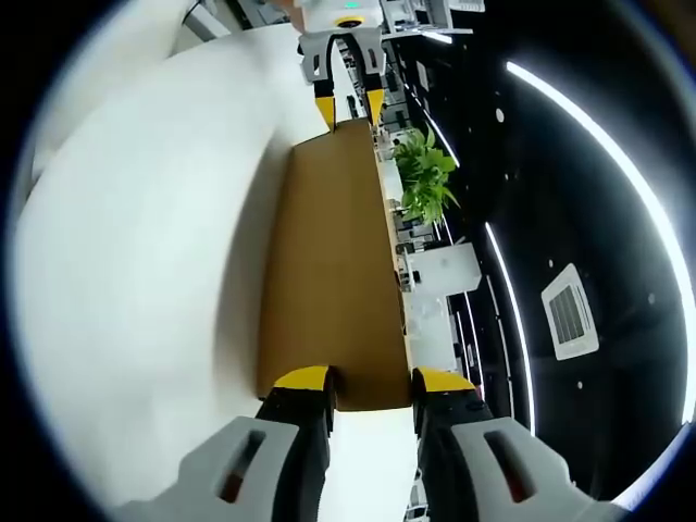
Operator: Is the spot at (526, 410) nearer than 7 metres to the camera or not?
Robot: Yes.
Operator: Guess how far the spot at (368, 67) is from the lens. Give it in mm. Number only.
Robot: 195
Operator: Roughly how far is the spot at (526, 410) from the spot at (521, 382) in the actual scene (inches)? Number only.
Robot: 25.2
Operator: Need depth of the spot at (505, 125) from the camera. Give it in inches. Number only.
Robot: 92.4
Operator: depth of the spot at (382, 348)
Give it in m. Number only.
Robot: 0.119
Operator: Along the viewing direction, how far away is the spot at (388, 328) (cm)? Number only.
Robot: 12.3
